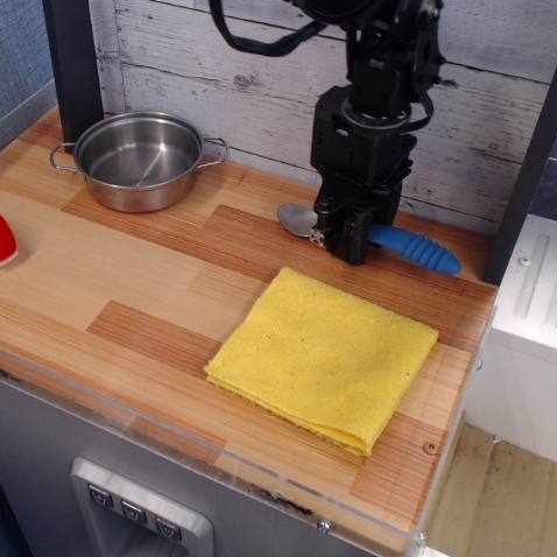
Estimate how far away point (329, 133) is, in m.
0.436
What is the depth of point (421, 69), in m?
0.385
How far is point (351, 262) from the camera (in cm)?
47.4
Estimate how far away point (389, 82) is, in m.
0.390
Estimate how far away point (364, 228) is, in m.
0.453
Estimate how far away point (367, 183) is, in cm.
43.6
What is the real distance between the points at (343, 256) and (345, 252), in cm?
0.5
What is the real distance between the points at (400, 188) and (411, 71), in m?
0.101
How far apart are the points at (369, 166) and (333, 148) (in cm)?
2.7
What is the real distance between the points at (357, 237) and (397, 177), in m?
0.052
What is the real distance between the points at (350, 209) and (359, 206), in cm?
0.7
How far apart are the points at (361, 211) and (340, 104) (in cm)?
6.7
